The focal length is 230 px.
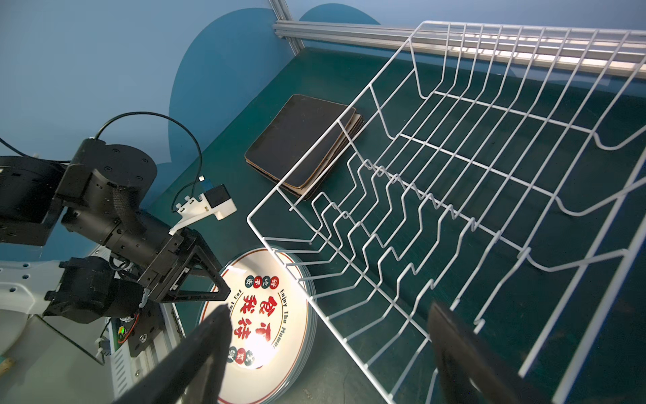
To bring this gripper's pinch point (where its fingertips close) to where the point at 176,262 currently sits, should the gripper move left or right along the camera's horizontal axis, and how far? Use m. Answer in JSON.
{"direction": "left", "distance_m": 0.192}

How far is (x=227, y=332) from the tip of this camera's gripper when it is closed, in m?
0.04

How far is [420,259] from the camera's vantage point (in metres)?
0.32

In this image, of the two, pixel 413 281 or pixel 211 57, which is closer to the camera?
pixel 413 281

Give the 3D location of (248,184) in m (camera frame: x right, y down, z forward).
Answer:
(-0.183, -0.011, 0.549)

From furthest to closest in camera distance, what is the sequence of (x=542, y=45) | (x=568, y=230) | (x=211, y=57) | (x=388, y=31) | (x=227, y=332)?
(x=211, y=57) > (x=388, y=31) > (x=542, y=45) > (x=568, y=230) > (x=227, y=332)

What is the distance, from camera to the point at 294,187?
43.3 cm

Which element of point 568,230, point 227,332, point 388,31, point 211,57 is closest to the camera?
point 227,332

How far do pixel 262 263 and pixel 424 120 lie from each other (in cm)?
38.4

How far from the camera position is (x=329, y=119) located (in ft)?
1.59

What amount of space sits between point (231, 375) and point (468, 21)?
0.68 metres

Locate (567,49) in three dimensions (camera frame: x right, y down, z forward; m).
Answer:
(0.334, -0.177, 0.308)

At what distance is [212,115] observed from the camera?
0.74 metres

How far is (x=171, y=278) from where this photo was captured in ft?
0.95

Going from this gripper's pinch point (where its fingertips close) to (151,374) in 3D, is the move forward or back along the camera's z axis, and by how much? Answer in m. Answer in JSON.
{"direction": "back", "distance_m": 0.031}

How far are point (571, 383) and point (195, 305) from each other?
514 millimetres

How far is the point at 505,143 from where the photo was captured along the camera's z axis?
13.45 inches

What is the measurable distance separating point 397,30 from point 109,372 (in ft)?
2.84

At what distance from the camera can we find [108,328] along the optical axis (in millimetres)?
490

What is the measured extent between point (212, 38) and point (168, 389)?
806 millimetres

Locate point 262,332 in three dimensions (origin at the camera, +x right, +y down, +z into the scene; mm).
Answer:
(-95, 207, 350)

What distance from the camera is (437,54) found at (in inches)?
17.48

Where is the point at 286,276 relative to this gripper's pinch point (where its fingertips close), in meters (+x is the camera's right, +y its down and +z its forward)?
(-0.062, 0.086, 0.284)

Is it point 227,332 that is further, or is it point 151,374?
point 227,332

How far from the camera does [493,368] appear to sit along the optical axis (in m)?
0.06

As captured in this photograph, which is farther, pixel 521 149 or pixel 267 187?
pixel 267 187

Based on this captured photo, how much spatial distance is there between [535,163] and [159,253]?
510mm
